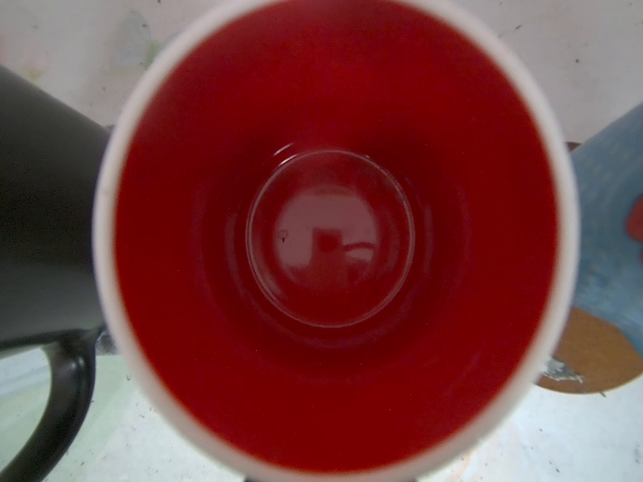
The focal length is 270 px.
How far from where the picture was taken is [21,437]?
135 millimetres

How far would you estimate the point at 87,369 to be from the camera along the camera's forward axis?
0.112m

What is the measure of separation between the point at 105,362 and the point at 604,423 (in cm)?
24.1

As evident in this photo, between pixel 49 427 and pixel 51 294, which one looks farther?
pixel 49 427

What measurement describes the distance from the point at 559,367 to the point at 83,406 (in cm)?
20.1

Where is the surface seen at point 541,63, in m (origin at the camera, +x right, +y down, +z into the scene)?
(0.120, -0.090, 0.140)

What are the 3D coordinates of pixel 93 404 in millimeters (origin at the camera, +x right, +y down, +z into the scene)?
(-109, 73, 135)

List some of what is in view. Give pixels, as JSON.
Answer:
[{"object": "red-lined white mug", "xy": [329, 233]}]

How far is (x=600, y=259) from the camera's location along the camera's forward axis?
0.241 feet

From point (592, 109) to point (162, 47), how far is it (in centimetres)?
23.4

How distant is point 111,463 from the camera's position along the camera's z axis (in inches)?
5.24

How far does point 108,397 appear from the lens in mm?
135

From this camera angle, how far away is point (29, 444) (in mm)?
100

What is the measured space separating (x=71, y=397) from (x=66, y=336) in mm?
25

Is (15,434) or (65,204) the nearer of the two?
(65,204)

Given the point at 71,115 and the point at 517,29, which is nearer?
the point at 71,115

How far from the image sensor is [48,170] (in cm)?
6.6

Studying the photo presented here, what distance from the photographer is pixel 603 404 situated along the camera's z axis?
128mm
